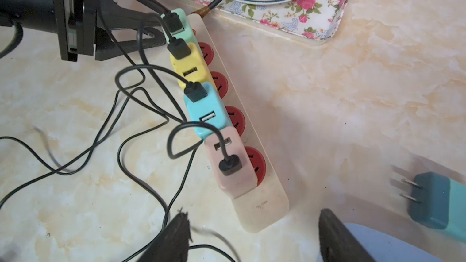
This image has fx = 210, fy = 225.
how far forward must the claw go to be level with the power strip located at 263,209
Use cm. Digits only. 5.8
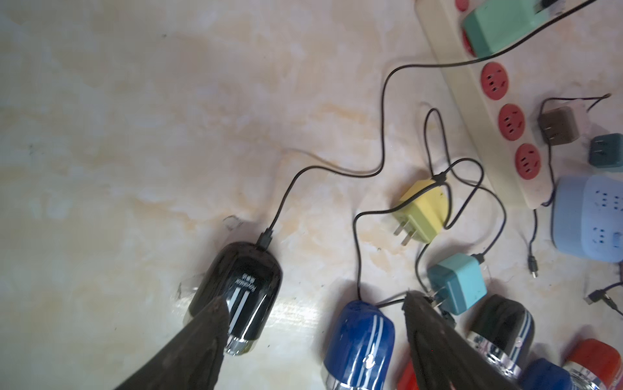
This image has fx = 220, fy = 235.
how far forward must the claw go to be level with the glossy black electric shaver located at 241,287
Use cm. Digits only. 4.5
